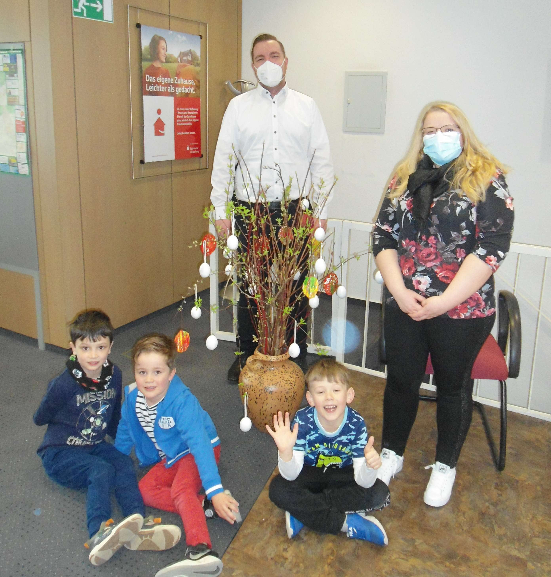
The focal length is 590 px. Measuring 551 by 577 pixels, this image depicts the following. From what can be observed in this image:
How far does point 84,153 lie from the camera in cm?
305

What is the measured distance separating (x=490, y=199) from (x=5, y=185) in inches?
99.5

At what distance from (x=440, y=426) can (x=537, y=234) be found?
2.02m

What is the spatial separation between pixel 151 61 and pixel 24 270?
138 cm

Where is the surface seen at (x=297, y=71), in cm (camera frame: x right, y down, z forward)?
(15, -150, 406)

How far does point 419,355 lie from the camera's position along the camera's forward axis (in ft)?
6.61

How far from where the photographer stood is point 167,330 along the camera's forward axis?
3617 mm

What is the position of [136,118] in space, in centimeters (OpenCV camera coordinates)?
(-79, -97, 334)

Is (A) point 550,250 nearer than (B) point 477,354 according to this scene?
No

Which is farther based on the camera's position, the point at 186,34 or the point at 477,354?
the point at 186,34

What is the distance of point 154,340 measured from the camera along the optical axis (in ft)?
6.68

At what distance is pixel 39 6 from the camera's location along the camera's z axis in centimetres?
276

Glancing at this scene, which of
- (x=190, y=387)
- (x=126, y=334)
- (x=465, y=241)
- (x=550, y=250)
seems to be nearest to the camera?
(x=465, y=241)

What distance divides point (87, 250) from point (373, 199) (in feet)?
6.34

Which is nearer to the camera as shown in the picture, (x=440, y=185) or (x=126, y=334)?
(x=440, y=185)

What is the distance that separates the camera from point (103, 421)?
7.22 ft

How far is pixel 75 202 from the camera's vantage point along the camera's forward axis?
3053 mm

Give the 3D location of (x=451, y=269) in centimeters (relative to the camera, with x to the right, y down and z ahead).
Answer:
(57, -6, 190)

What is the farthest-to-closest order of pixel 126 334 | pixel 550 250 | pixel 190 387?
pixel 126 334
pixel 190 387
pixel 550 250

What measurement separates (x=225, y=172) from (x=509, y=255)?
189cm

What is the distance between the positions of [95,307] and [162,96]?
4.26 feet

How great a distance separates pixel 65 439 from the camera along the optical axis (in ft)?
6.98

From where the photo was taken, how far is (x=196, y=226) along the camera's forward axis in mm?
3986
